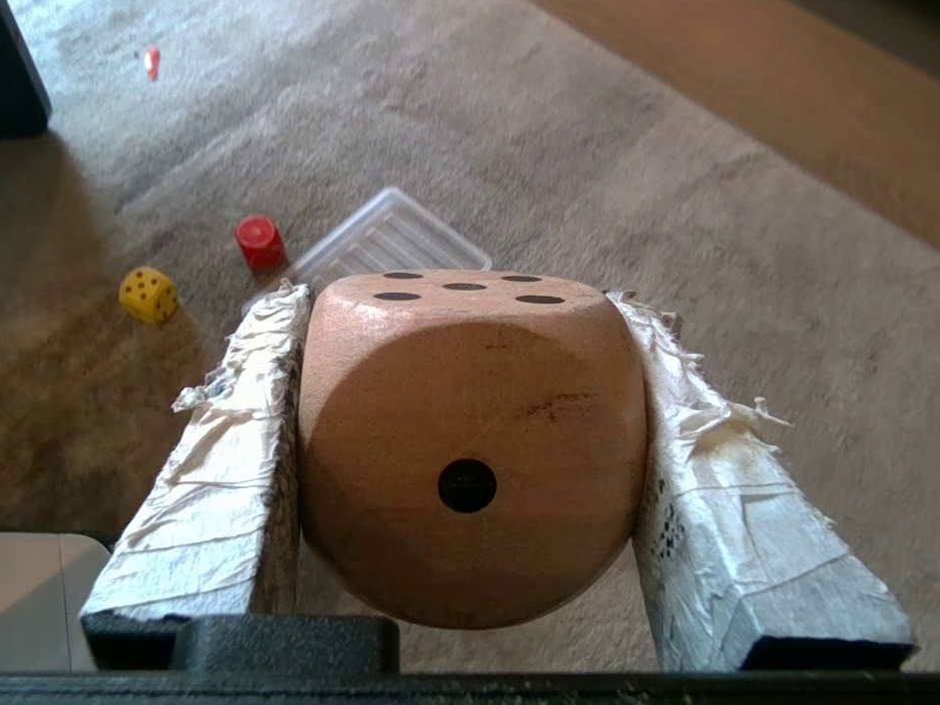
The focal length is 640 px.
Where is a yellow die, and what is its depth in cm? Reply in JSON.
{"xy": [149, 297], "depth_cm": 77.2}
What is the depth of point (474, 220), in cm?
88.2
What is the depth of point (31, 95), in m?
0.883
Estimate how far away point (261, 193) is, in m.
0.902
